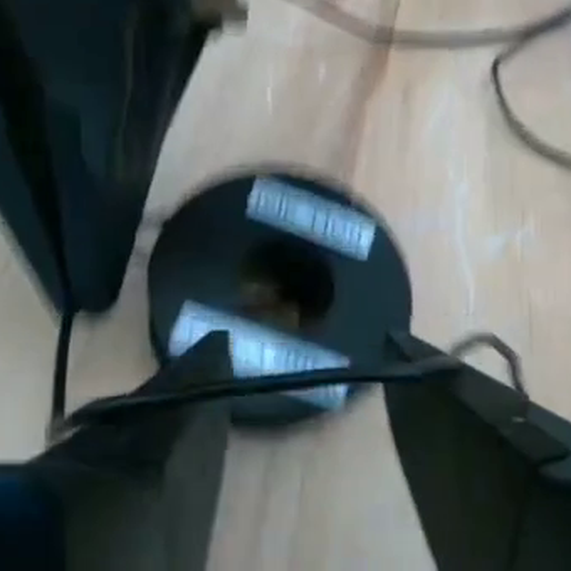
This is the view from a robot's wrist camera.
**Estimate the camera's range to the black two-disc spool near (277, 267). Use centimeters.**
14.5cm.

**How far do the fingertips need to slide left or right to match up with the black two-disc spool near (277, 267) (centimeters)?**
Left: 0.5cm.

**How much higher or lower than the tool line is the black two-disc spool near (277, 267), as seen by the wrist camera (centimeters)?**
Up: 0.4cm.

